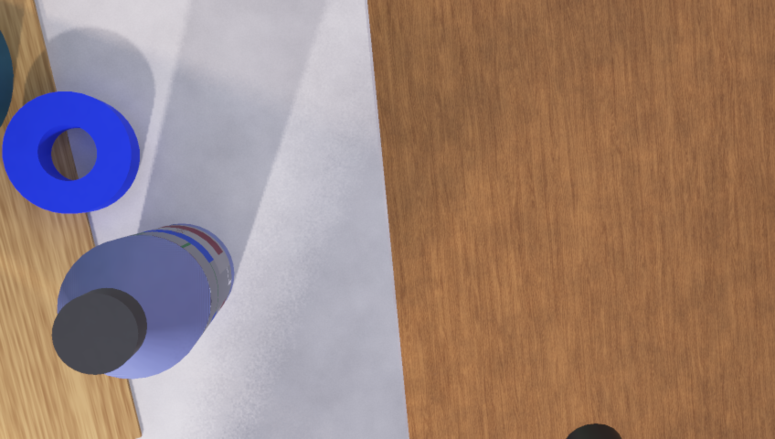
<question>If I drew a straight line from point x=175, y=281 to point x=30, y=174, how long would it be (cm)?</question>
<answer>15</answer>
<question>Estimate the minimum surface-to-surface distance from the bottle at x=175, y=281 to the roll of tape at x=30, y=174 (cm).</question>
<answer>3</answer>
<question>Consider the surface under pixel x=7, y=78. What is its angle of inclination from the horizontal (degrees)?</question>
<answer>86</answer>
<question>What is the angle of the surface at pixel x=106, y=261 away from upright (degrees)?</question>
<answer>30</answer>
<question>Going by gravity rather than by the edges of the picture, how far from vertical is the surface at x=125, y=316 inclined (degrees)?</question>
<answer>90</answer>
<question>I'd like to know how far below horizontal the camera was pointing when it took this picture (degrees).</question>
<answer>82</answer>
